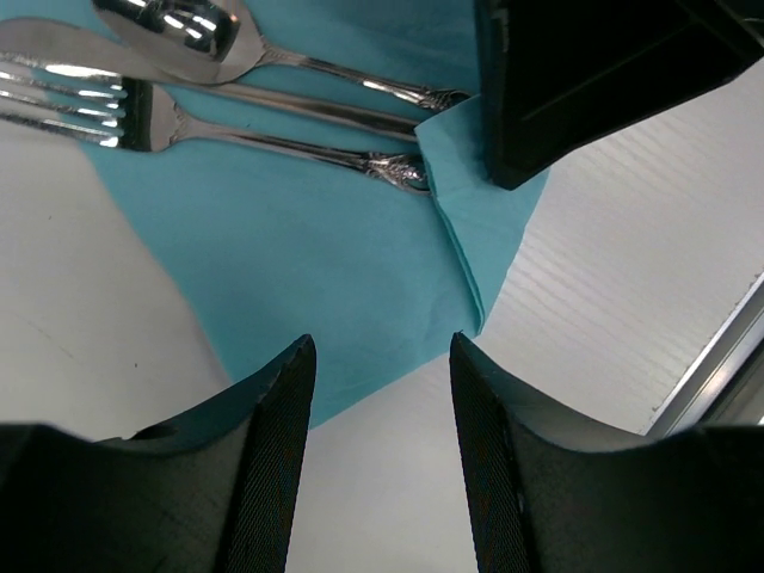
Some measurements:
**Question:** Gripper aimed at the napkin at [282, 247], within 5 centimeters?
**Answer:** Yes

**Question:** Along the approach axis only, how far from the fingertips to the fork?
**Answer:** About 7.8 centimeters

**Question:** How much lateral travel brings the tool tip in line with the fork?
**Answer:** 9.2 centimeters left

**Question:** Along the gripper's pointing direction, how far is the fingertip plane from the napkin?
**Answer:** About 4.7 centimeters

